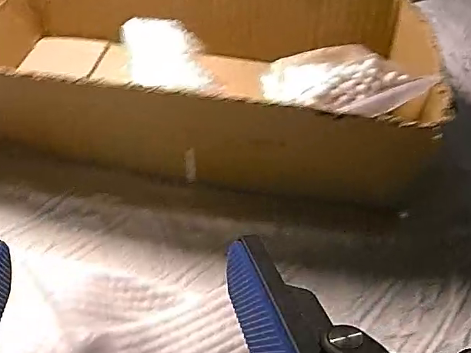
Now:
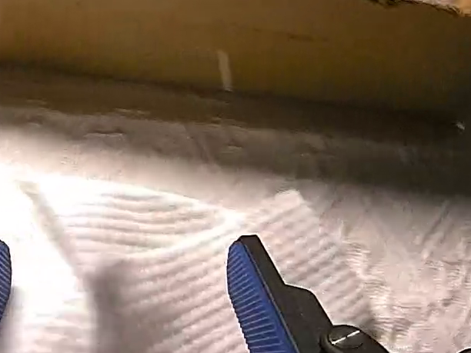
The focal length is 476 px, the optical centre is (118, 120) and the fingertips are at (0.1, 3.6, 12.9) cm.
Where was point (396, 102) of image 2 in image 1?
[344, 196]
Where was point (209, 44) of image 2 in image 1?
[178, 142]
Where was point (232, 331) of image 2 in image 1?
out of view
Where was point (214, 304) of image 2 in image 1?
out of view
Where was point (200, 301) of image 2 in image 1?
out of view
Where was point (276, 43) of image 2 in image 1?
[238, 144]
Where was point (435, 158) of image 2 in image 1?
[377, 245]
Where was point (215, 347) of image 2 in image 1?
out of view
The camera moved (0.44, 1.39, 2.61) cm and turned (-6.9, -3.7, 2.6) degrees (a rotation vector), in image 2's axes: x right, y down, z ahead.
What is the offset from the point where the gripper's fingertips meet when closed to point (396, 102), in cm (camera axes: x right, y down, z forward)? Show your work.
Same point in image 1: (344, 196)
Lens distortion: too large to triangulate
Depth ~ 17.8 cm
Right of the camera ~ 11.9 cm
Down from the camera ~ -0.8 cm
From the fingertips = (right, down, depth) - fingertips = (11.9, -0.8, 17.8) - (0.1, 3.6, 12.9) = (11.8, -4.4, 4.9) cm
Is that point where the fingertips would close? no
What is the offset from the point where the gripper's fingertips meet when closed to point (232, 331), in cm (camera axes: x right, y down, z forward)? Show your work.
Same point in image 1: out of view, so can't triangulate
Depth ~ 12.8 cm
Right of the camera ~ 3.4 cm
Down from the camera ~ 6.3 cm
From the fingertips = (right, down, depth) - fingertips = (3.4, 6.3, 12.8) - (0.1, 3.6, 12.9) = (3.3, 2.7, -0.1) cm
Is that point where the fingertips would close? no
